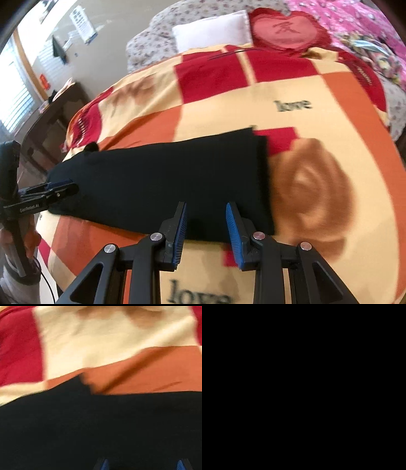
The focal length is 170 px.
> Are the camera and the black pants seen at column 117, row 429 separated by more than 7.9 in?
Nope.
> Are the camera and the checkered blanket seen at column 117, row 333 separated by more than 20 in?
Nope.
> Are the camera and pixel column 23, row 312 separated by more than 20 in?
Nope.
